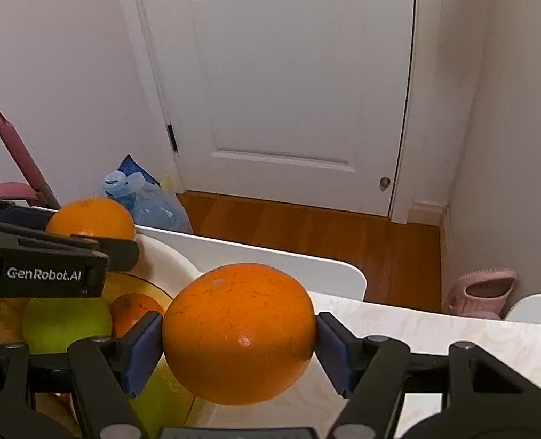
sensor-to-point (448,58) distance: 91.7 cm.
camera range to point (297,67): 105.9 cm.
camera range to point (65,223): 20.1 cm.
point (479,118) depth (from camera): 93.0 cm.
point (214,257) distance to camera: 26.3 cm.
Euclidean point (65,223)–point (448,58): 102.0 cm.
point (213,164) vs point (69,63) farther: Point (213,164).
